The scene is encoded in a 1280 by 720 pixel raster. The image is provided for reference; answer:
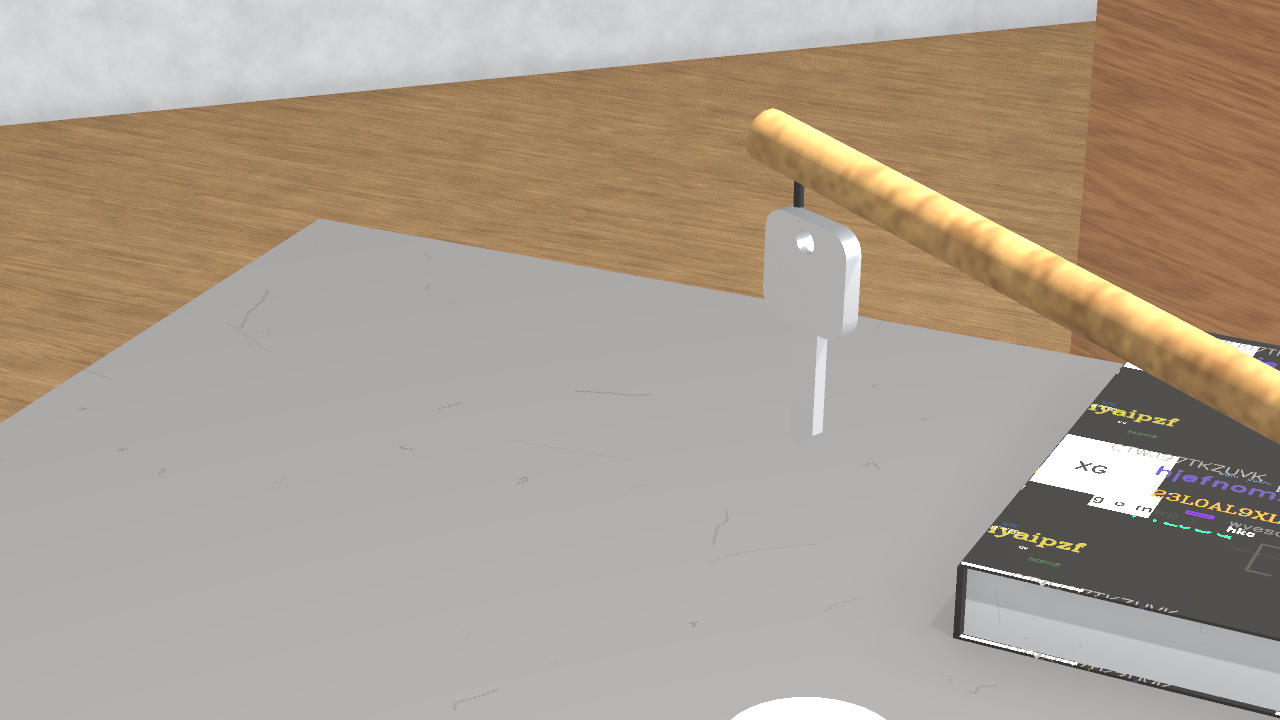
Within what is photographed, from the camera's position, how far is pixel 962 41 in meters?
4.18

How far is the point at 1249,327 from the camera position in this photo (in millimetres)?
2322

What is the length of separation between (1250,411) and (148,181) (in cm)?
333.3

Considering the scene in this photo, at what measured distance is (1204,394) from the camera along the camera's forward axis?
0.37m

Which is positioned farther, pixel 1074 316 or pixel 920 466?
pixel 920 466

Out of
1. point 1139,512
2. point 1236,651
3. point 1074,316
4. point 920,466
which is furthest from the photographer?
point 920,466

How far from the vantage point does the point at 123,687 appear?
766 millimetres

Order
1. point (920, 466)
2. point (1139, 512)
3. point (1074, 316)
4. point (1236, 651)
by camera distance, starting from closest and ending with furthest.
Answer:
point (1074, 316) → point (1236, 651) → point (1139, 512) → point (920, 466)

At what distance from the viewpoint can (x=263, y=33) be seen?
3.87 meters

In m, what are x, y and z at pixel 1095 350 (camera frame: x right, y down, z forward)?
(0.418, -0.009, 2.482)

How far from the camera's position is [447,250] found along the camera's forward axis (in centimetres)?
106.8

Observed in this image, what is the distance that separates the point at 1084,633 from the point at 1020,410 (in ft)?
0.56

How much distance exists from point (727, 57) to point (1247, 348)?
321.1 cm

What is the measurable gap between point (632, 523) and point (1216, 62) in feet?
5.02

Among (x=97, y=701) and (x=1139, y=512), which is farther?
(x=1139, y=512)

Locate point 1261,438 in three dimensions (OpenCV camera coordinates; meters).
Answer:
(0.197, 0.025, 0.860)

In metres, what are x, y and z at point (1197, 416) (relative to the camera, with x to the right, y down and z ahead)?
(0.180, 0.018, 0.875)

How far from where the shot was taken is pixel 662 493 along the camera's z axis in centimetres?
87.8

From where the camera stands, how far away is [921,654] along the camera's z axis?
78.6 cm

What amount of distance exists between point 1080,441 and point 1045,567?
0.282 ft

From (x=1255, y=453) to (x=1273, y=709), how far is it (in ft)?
0.38

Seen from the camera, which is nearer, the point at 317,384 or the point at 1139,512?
the point at 1139,512

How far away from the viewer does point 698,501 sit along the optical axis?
87.3cm
